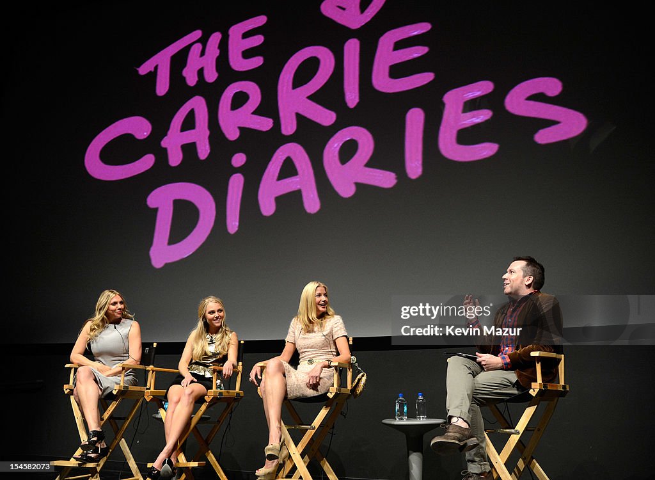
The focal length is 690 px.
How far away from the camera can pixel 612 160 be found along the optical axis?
3.99 meters

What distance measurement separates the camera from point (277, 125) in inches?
200

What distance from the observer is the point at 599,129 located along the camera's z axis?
13.3ft

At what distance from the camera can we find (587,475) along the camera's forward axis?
3732 mm

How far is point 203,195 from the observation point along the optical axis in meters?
5.22

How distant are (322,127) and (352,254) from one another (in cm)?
96

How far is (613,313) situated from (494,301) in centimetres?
67

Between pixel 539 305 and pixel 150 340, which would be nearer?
pixel 539 305

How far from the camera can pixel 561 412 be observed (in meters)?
3.87

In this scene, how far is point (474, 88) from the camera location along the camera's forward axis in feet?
14.6

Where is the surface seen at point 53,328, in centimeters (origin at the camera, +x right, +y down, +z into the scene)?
(-219, 70, 550)

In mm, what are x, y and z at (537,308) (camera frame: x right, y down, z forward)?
(1050, 344, 3436)

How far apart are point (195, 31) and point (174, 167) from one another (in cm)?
118

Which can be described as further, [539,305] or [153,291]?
[153,291]

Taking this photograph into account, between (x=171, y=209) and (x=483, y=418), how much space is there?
2765 mm

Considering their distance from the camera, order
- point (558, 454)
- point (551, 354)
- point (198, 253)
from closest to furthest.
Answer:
1. point (551, 354)
2. point (558, 454)
3. point (198, 253)

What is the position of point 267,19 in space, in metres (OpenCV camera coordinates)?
(-0.46, -1.71, 5.33)

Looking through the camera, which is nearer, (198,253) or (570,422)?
(570,422)

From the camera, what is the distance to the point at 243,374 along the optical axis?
4.88 m

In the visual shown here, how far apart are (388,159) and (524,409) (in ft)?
5.93

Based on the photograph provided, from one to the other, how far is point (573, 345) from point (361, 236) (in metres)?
1.51

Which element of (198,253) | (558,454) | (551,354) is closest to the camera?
(551,354)

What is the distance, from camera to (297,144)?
4969 millimetres
